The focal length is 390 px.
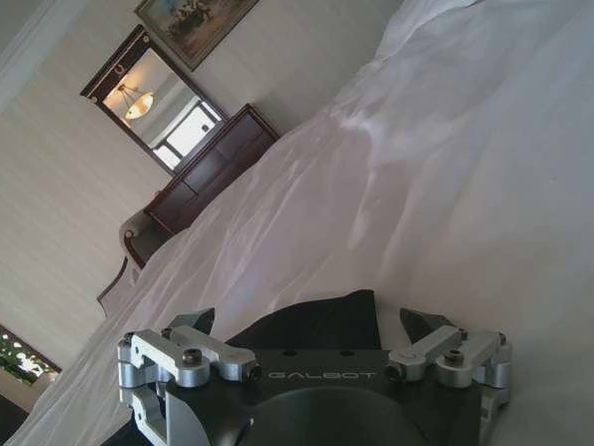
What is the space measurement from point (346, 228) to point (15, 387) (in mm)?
5338

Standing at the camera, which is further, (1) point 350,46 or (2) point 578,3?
(1) point 350,46

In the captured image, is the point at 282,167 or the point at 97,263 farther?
the point at 97,263

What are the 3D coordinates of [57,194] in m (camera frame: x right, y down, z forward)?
(-2.099, -0.253, 3.371)

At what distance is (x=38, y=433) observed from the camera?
0.569 meters

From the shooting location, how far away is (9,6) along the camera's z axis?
2651mm

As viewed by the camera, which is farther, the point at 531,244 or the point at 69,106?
the point at 69,106

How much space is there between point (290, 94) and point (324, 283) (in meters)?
3.170

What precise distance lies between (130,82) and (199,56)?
0.592 meters

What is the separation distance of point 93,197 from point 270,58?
1.933 metres

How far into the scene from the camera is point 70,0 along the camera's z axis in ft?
9.613

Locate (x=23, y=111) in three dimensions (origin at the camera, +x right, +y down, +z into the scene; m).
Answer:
(-2.252, -0.922, 3.164)

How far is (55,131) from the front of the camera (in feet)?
10.568

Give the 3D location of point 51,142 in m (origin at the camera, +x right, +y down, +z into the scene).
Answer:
(-2.071, -0.682, 3.246)

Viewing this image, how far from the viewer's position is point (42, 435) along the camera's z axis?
0.546 metres

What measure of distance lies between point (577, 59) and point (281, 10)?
3.251m

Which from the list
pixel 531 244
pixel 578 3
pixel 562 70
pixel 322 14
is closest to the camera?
pixel 531 244

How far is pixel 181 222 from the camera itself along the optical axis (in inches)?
118.03

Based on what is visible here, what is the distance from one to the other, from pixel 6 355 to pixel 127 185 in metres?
2.852

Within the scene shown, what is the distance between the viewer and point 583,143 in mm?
168

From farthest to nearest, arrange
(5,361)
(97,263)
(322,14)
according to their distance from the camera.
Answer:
(5,361)
(97,263)
(322,14)

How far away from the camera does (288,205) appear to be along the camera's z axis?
0.466m

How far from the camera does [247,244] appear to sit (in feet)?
1.564
